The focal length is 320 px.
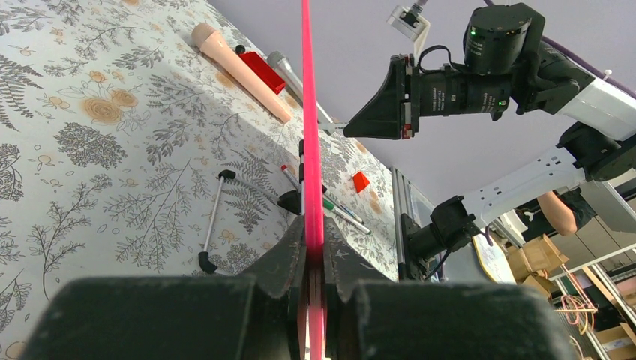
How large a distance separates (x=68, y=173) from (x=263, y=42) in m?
0.628

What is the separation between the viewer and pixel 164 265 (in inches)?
12.23

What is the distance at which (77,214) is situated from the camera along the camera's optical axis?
28.4 centimetres

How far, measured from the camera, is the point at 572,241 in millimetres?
3217

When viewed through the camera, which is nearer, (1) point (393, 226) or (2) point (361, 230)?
(2) point (361, 230)

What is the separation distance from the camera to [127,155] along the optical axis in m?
0.355

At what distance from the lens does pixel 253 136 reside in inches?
21.70

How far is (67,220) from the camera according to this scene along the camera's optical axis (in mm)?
275

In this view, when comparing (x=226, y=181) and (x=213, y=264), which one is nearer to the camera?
(x=213, y=264)

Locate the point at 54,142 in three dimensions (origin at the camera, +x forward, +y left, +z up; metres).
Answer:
(0.307, 0.255, 0.040)

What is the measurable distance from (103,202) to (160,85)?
0.225m

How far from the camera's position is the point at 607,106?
435 millimetres

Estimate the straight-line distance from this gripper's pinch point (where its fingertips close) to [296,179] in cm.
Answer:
41.7

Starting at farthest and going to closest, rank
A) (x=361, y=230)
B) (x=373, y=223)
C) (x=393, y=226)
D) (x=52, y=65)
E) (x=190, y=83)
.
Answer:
(x=393, y=226) → (x=373, y=223) → (x=361, y=230) → (x=190, y=83) → (x=52, y=65)

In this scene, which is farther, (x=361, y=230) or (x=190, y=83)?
(x=361, y=230)

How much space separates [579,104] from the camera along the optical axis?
0.427 meters

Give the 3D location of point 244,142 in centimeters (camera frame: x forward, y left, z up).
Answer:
(52.3, 12.1, 6.6)

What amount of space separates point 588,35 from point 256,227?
0.814 m

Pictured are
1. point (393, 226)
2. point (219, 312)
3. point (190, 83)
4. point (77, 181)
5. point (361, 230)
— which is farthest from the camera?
point (393, 226)

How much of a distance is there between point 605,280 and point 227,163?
4.278 meters

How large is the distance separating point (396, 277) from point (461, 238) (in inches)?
6.05

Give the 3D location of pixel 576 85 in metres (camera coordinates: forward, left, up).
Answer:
(0.372, -0.300, 0.114)

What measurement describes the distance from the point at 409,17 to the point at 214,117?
313 mm

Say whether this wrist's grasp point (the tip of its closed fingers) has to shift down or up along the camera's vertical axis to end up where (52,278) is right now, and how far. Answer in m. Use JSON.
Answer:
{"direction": "down", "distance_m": 0.054}

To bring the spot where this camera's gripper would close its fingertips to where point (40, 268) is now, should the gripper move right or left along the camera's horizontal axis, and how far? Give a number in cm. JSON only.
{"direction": "left", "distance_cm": 21.1}

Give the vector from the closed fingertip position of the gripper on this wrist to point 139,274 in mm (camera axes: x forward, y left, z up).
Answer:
(141, 161, -64)

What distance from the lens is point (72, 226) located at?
0.901 feet
